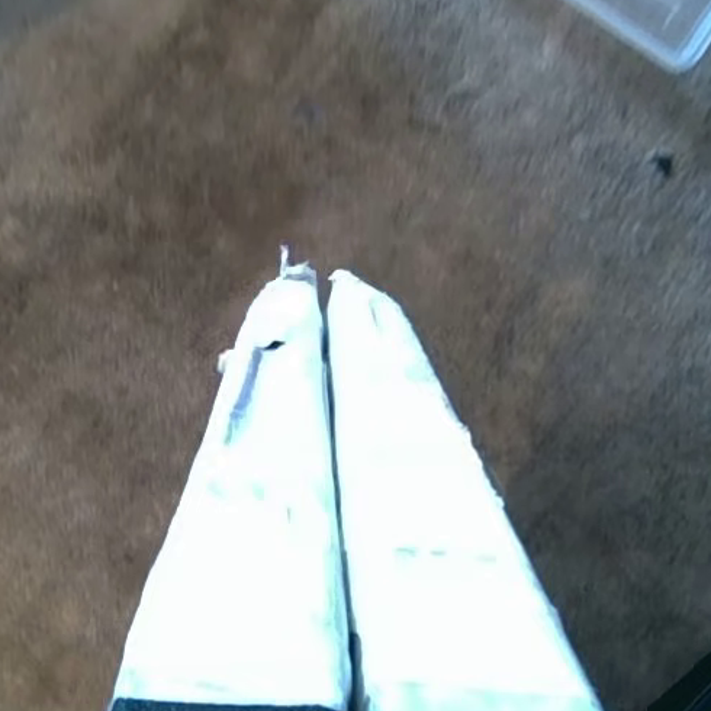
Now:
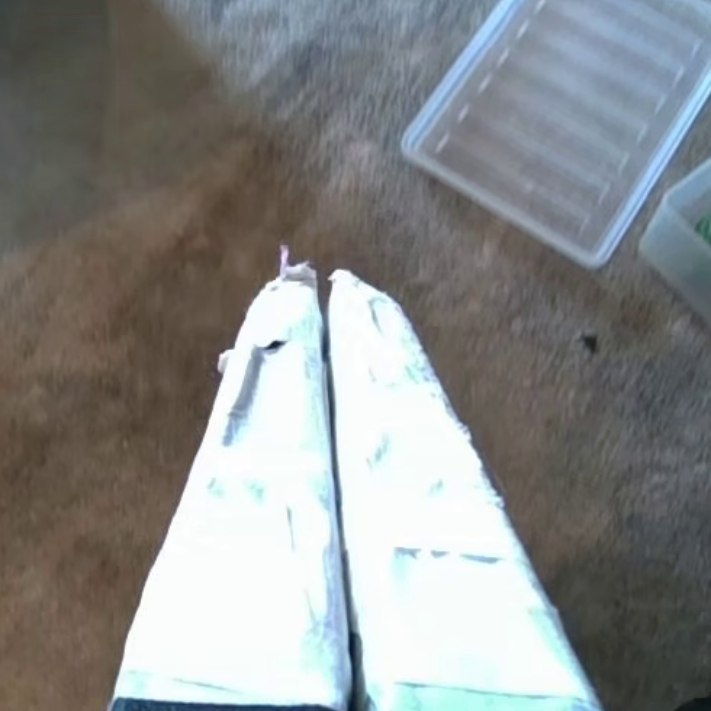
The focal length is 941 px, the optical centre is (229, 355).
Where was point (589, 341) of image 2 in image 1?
[663, 163]
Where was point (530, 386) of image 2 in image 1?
[588, 218]
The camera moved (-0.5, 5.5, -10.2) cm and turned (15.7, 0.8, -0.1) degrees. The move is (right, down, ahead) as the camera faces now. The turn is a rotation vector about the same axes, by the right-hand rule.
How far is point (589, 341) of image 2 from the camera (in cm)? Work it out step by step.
Match in image 1: (663, 163)
Lens distortion: small
Without the rotation = (663, 163) rotated by (-15.7, -0.8, 0.1) degrees = (640, 425)
Shift in y = 425 - 341 = 84 px
Pixels from centre = 425 - 355 = 70 px
Depth = (focal length * move down - pixels from centre * move ahead) / shift = (941 * 5.5 - 70 * (-10.2)) / 84 = (5175.5 - (-714)) / 84 = 5889.5 / 84 = 70.1 cm
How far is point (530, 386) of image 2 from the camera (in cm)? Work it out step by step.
Match in image 1: (588, 218)
Lens distortion: small
Without the rotation = (588, 218) rotated by (-15.7, -0.8, 0.1) degrees = (572, 478)
Shift in y = 478 - 386 = 92 px
Pixels from centre = 478 - 355 = 123 px
Depth = (focal length * move down - pixels from centre * move ahead) / shift = (941 * 5.5 - 123 * (-10.2)) / 92 = (5175.5 - (-1254.6)) / 92 = 6430.1 / 92 = 69.9 cm
